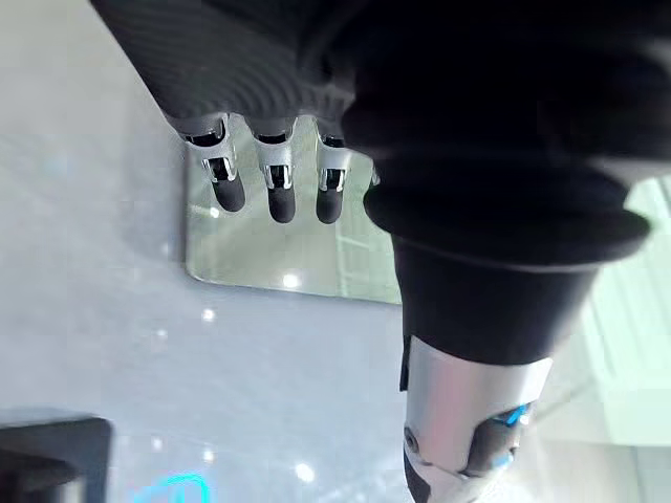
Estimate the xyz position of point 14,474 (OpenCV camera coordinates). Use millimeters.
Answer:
(-118, 75, 109)

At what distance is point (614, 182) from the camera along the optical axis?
50 millimetres

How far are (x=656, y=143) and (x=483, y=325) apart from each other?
0.039 meters

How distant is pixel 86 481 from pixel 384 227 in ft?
0.530

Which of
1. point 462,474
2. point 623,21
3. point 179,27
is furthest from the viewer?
point 462,474

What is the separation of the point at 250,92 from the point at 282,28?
0.027 m

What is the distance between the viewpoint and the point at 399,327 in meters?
0.348

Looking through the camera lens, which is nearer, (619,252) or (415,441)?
(619,252)

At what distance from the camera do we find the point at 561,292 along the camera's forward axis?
5.7 centimetres

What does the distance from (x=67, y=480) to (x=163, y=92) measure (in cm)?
14.8

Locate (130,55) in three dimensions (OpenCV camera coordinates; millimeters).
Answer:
(-49, -48, 72)

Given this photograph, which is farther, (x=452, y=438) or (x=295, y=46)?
(x=452, y=438)

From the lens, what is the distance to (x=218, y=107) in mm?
86

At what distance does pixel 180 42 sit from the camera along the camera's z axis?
64 mm

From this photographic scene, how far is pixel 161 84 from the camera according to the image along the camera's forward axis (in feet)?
0.268

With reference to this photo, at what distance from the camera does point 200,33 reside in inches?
2.40

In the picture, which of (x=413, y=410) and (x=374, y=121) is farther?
(x=413, y=410)

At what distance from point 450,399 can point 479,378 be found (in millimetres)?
11

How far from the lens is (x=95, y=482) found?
13.1 cm

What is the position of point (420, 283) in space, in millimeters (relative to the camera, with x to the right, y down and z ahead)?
(16, 4, 66)

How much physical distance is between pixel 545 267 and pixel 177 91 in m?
0.096

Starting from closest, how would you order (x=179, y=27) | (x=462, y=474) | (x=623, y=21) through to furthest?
(x=623, y=21) → (x=179, y=27) → (x=462, y=474)

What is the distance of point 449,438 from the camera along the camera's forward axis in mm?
80
